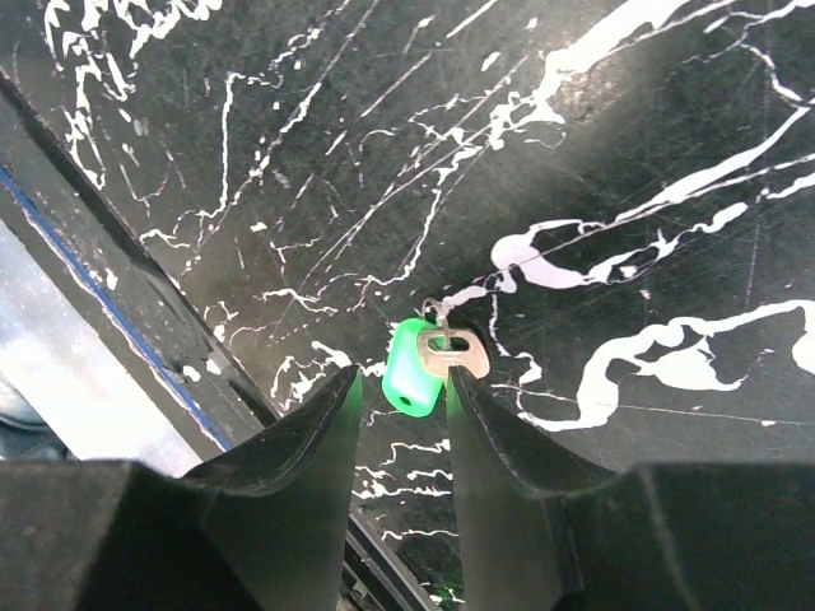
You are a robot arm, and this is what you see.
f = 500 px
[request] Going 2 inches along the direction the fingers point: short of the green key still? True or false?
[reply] false
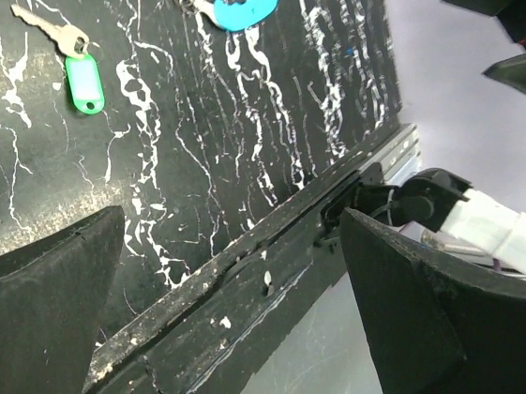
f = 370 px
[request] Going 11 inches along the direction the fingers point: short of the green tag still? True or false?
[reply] false
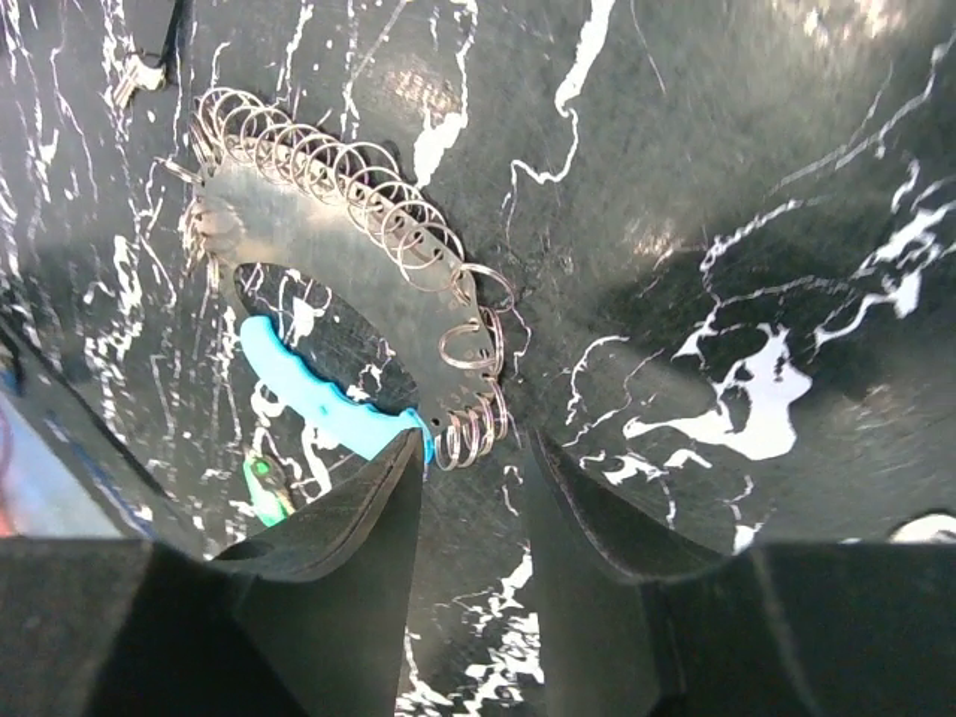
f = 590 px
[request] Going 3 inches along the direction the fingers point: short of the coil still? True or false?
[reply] true
